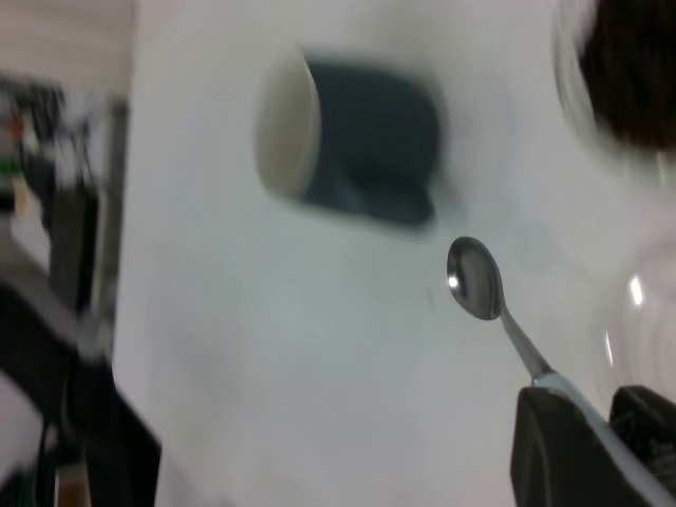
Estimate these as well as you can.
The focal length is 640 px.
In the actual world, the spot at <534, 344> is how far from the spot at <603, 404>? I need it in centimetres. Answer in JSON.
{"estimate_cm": 4.4}

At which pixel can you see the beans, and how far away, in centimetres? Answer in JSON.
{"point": [635, 62], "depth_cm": 21.1}

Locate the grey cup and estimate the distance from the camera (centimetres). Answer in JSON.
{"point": [353, 143], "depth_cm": 34.3}

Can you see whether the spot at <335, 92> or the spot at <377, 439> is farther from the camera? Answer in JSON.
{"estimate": "spot at <377, 439>"}

